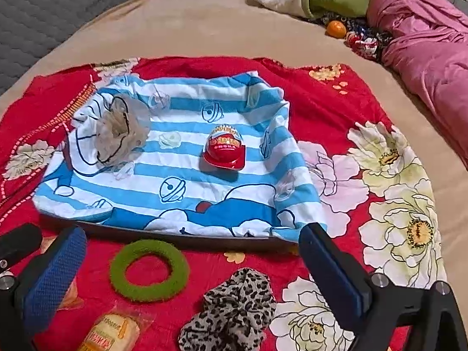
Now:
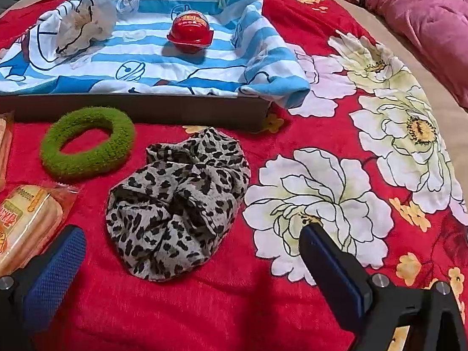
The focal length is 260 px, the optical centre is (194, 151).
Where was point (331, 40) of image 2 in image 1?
[350, 133]
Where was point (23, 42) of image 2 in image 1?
[64, 150]
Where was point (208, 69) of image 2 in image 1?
[241, 187]
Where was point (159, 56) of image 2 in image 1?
[197, 171]
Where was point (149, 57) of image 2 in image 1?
[187, 172]
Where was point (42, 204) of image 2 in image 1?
[128, 332]
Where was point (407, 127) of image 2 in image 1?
[407, 232]
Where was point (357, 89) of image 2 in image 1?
[370, 194]
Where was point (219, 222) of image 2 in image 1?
out of view
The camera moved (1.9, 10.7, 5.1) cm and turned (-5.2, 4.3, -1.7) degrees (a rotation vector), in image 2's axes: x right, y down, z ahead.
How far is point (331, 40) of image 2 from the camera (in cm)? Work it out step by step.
Match in image 1: (350, 133)
Lens distortion: too large to triangulate
Estimated depth ≈ 31.5 cm
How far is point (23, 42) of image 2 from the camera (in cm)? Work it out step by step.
Match in image 1: (64, 150)
Lens distortion: too large to triangulate
Estimated depth ≈ 26.7 cm
